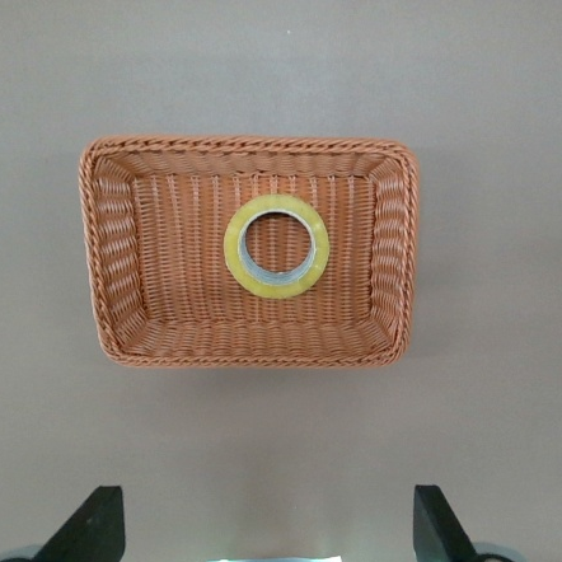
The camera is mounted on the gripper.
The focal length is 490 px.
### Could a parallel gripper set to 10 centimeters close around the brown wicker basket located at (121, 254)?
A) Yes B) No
B

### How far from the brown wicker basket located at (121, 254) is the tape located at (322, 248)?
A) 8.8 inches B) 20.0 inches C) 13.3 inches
A

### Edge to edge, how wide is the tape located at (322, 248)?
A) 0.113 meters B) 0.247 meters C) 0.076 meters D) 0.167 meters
A

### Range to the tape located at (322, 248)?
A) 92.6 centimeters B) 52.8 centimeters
B

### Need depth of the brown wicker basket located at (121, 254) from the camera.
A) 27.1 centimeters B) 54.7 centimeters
B

